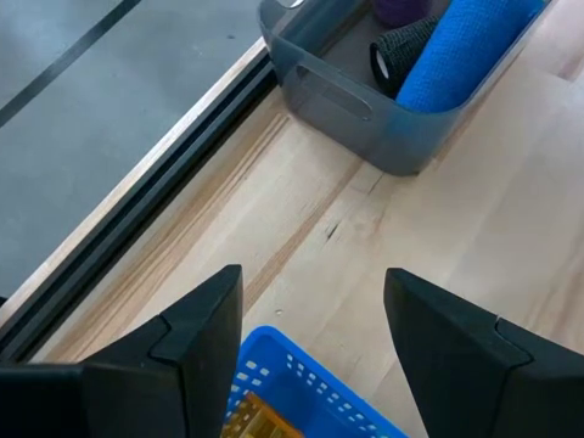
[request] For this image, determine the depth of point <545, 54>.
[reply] 31.0 centimeters.
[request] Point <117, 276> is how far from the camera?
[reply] 26.6 centimeters.
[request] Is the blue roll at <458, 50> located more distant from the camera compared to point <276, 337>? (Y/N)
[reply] Y.
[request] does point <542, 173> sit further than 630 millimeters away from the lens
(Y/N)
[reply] N.
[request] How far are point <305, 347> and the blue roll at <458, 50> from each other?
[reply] 20.0 centimeters.
